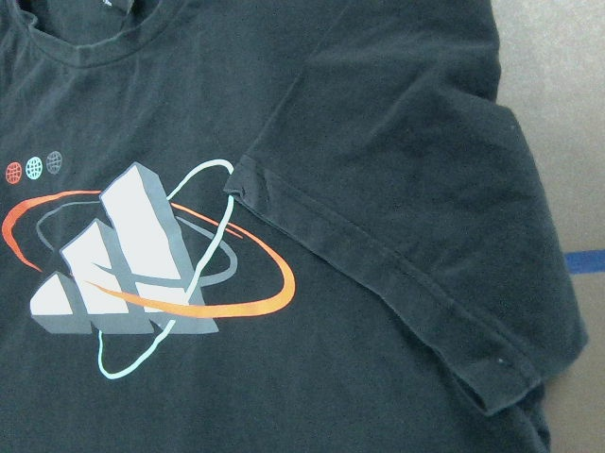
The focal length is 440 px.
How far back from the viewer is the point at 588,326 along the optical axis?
193mm

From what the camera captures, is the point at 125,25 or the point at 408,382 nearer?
the point at 408,382

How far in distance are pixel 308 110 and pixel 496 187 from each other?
10.8cm

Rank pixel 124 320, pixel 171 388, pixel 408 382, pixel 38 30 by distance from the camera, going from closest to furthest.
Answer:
pixel 408 382 < pixel 171 388 < pixel 124 320 < pixel 38 30

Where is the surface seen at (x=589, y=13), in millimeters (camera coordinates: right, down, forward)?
(133, -98, 202)

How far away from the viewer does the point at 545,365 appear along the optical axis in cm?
17.0

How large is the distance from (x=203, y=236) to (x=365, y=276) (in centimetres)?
10.7

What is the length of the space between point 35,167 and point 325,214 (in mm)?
241

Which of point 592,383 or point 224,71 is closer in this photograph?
point 592,383

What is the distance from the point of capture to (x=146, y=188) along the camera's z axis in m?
0.290

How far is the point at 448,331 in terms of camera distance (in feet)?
0.629

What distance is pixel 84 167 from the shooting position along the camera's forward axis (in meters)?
0.312

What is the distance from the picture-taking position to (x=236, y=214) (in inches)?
10.33

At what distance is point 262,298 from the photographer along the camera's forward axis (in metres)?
0.251

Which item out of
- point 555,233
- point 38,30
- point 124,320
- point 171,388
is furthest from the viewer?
point 38,30

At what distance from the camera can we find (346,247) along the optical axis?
8.96 inches

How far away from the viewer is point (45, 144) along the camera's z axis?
33.0 centimetres

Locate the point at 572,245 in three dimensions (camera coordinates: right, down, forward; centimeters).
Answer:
(12.2, 0.9, 19.8)

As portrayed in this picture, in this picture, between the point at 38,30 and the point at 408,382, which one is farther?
the point at 38,30

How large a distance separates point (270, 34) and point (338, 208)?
117 mm

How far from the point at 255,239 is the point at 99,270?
0.402 feet

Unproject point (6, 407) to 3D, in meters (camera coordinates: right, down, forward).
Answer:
(-0.221, 0.136, 0.323)

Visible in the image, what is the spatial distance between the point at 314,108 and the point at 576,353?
0.553 feet
